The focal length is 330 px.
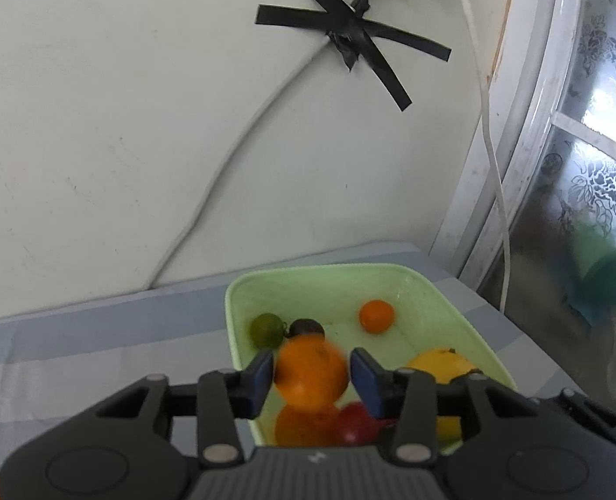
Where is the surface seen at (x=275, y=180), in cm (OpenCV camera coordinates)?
(-3.1, -6.6, 30.6)

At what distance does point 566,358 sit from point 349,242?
0.383m

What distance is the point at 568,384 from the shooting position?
23.7 centimetres

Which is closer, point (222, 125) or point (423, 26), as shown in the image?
point (222, 125)

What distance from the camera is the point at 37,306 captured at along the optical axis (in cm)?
23.4

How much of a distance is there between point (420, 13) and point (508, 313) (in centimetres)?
45.8

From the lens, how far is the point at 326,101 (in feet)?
0.928

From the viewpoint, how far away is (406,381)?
0.102 meters

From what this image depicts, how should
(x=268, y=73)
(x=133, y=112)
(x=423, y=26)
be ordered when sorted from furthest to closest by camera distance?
(x=423, y=26) → (x=268, y=73) → (x=133, y=112)

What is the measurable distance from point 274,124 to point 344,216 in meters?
0.144

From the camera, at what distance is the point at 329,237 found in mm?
381

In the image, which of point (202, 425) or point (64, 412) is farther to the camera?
point (64, 412)

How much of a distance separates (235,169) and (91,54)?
16.4cm

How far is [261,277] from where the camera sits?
24.1cm

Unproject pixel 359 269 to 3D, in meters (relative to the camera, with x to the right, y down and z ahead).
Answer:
(0.043, 0.016, 0.269)

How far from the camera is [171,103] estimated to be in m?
0.220

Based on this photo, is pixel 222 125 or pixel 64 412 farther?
pixel 222 125

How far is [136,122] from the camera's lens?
0.213 metres

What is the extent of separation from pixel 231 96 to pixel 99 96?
0.349ft

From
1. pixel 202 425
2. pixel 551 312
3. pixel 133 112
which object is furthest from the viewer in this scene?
pixel 551 312

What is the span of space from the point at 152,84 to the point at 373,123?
0.712ft

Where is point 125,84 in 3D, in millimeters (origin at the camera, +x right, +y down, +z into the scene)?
(-134, -126, 192)

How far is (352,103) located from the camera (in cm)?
29.6
